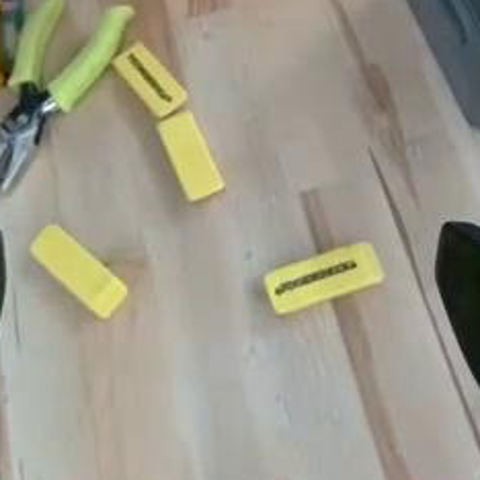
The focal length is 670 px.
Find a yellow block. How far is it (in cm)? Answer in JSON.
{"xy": [60, 255], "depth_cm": 36.2}
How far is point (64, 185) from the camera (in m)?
0.39
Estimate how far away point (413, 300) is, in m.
0.33
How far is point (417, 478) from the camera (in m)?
0.30
